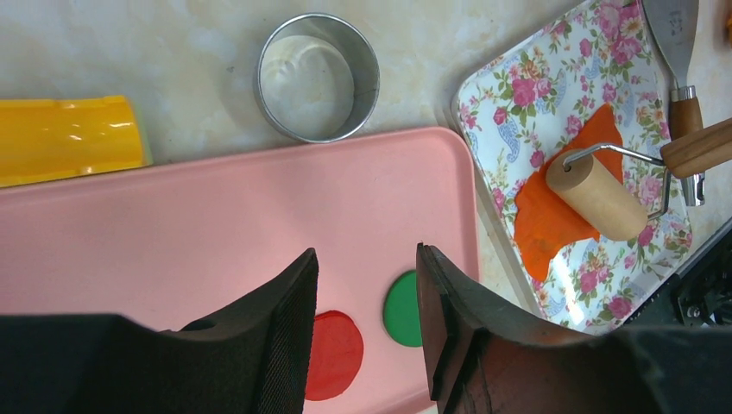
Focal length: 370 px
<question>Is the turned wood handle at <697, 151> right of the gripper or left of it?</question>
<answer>right</answer>
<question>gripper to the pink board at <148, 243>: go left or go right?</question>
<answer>left</answer>
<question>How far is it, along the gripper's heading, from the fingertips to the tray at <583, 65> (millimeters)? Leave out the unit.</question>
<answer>222</answer>
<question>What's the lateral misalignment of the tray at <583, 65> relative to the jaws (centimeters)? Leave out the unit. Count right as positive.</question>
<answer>18.4</answer>
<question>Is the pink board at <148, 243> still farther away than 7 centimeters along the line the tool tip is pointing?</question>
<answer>nope</answer>
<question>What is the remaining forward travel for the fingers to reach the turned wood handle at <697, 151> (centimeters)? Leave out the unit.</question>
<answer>11.7</answer>
